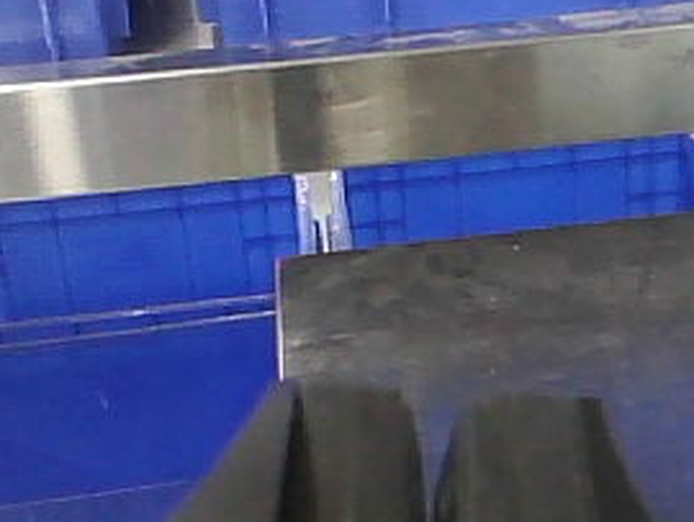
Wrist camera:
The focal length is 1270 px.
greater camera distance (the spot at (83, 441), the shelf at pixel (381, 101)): The spot at (83, 441)
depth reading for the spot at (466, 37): 650 mm
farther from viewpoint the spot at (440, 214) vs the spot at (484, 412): The spot at (440, 214)
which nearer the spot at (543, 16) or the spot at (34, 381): The spot at (543, 16)
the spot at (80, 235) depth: 1593 mm
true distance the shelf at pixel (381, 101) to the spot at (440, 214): 824 mm
